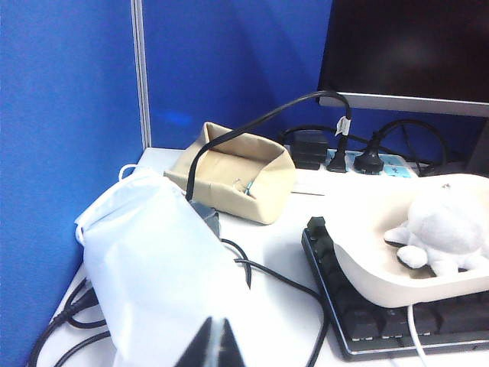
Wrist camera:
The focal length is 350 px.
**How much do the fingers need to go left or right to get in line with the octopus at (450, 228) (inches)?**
right: 6.3

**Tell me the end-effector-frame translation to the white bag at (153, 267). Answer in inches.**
left: 2.4; down: 3.7; forward: 4.9

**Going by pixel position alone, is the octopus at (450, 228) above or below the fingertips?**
Above

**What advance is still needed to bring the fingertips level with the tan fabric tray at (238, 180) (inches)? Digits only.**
11.9

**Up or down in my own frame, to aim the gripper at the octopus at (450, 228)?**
down

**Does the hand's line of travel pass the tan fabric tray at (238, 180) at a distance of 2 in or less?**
No

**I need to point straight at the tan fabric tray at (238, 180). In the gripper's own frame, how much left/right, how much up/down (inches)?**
left: 0.4; down: 4.7

